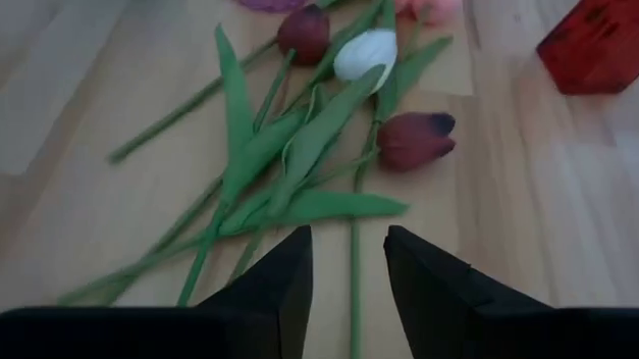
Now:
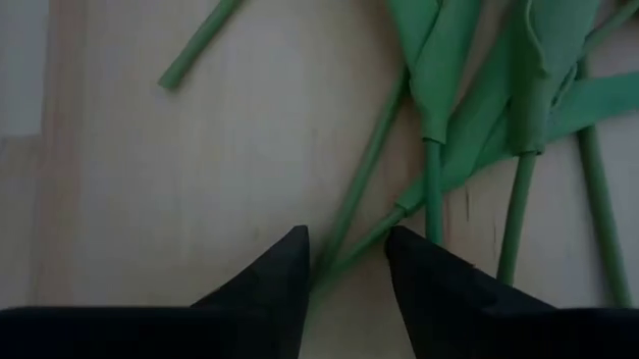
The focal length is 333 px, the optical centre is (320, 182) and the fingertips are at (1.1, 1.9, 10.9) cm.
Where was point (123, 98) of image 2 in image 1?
[84, 163]
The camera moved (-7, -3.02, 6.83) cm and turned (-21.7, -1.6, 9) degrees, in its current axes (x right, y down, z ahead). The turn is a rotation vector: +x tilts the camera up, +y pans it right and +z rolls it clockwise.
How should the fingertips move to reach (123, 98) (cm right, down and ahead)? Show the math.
In image 1: (84, 163)
Lens distortion: small
Without the rotation = (84, 163) rotated by (21.7, 1.6, -9) degrees = (70, 70)
Shift in x = 70 - 123 = -53 px
Pixels from centre = 70 - 320 = -250 px
Depth = (focal length × move right - pixels from centre × move ahead) / shift = (333 × (-7) - (-250) × 6.83) / (-53) = (-2331 - (-1707.5)) / (-53) = -623.5 / (-53) = 11.8 cm
Right of the camera = (x - centre x) × depth / focal length = (123 - 320) × 11.8 / 333 = -7.0 cm
Down from the camera = (y - centre y) × depth / focal length = (98 - 182) × 11.8 / 333 = -3.0 cm
From the fingertips = (right, down, depth) - fingertips = (-7.0, -3.0, 11.8) - (1.1, 1.9, 10.9) = (-8.1, -4.9, 0.9) cm
Would the fingertips close on that exact spot? no
